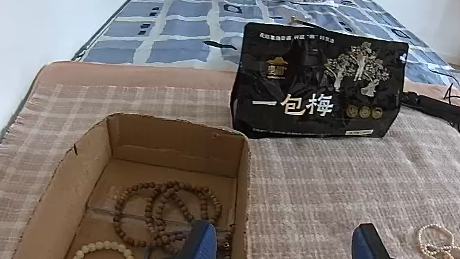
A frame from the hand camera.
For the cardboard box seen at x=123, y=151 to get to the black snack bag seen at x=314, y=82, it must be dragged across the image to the right.
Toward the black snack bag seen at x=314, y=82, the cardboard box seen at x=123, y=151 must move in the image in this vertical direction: up.
